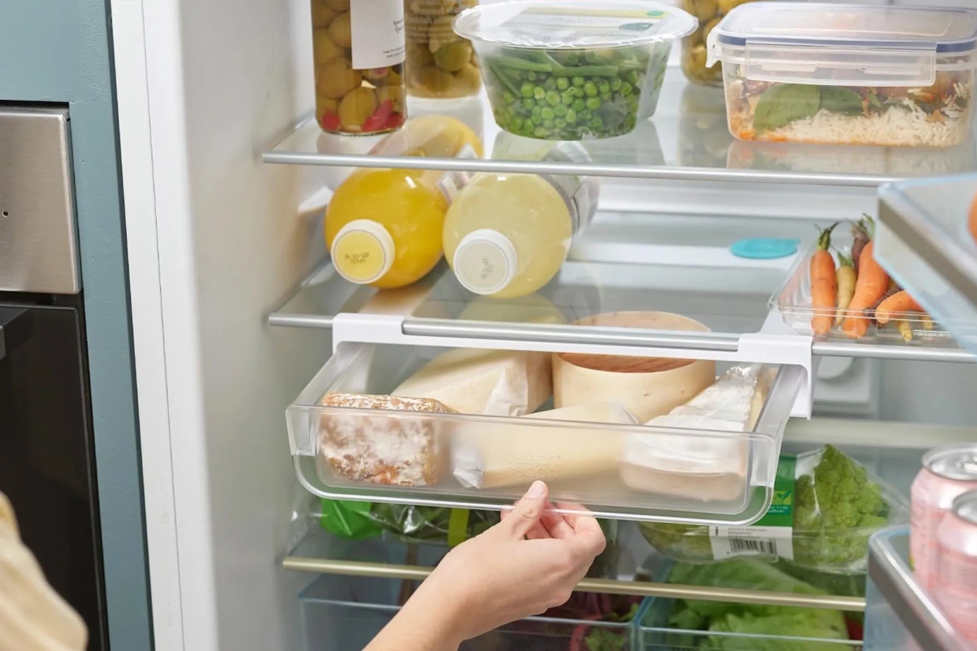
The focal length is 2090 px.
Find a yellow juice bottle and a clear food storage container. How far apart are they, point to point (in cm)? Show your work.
Yellow juice bottle: at (515, 230), depth: about 155.0 cm
Clear food storage container: at (523, 439), depth: about 148.6 cm
Gap in the image plane: about 15.5 cm
Depth gap = 155.0 - 148.6 = 6.4 cm
Straight-line distance = sqrt(gap in the image plane^2 + depth gap^2) = sqrt(15.5^2 + 6.4^2) = 16.8 cm
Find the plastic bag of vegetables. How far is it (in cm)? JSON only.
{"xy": [800, 523], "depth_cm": 160.0}
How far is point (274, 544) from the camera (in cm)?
163.6
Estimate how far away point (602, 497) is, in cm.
149.1
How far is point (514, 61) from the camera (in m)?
1.494
